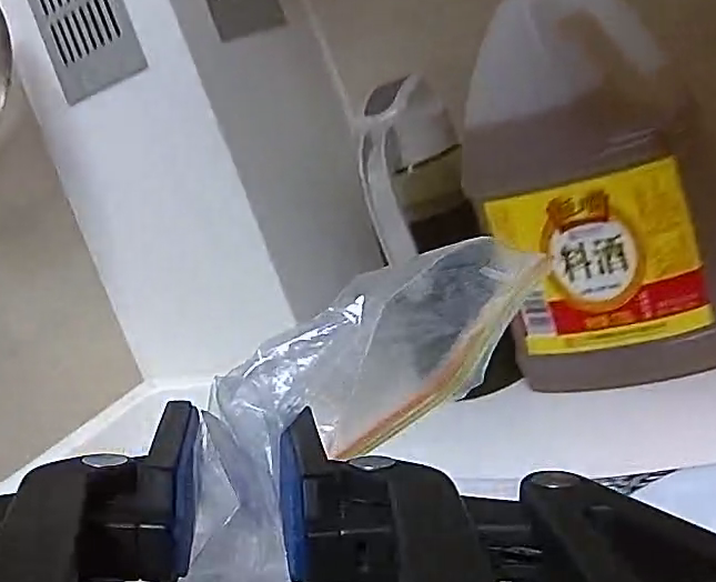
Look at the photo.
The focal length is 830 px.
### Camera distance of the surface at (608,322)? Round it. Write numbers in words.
forty-six centimetres

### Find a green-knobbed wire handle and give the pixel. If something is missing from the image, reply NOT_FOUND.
NOT_FOUND

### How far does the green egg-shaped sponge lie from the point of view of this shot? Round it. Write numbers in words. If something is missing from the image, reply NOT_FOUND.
NOT_FOUND

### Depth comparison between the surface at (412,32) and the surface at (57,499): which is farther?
the surface at (412,32)

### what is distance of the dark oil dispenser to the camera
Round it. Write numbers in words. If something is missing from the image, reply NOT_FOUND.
fifty centimetres

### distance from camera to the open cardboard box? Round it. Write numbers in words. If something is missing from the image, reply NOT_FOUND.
NOT_FOUND

